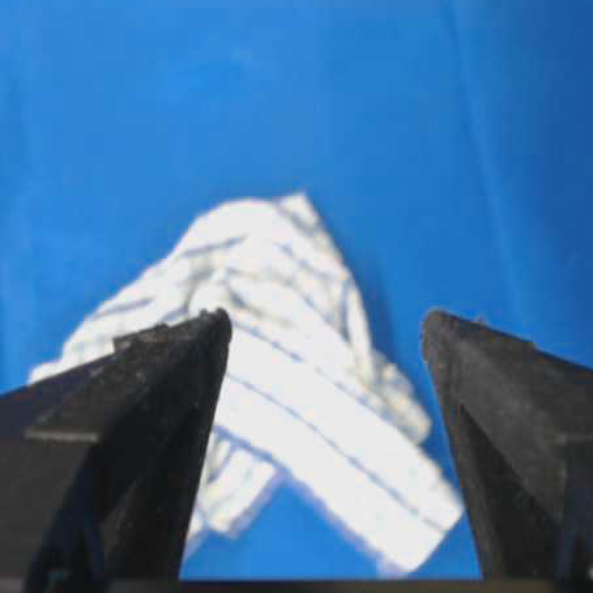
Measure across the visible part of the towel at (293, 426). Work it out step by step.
Actual size ~ 21.1 cm
Edge pixels: (149, 268), (420, 565)
Size in pixels = sqrt((420 - 149)**2 + (565 - 268)**2) = 402 px
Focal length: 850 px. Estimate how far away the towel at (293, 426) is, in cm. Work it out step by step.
Depth = focal length * actual size / size in pixels = 850 * 21.1 / 402 = 44.6 cm
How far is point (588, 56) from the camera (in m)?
0.53
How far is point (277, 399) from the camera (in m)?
0.45
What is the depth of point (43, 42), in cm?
48.1
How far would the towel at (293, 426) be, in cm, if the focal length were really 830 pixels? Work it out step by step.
Depth = focal length * actual size / size in pixels = 830 * 21.1 / 402 = 43.6 cm
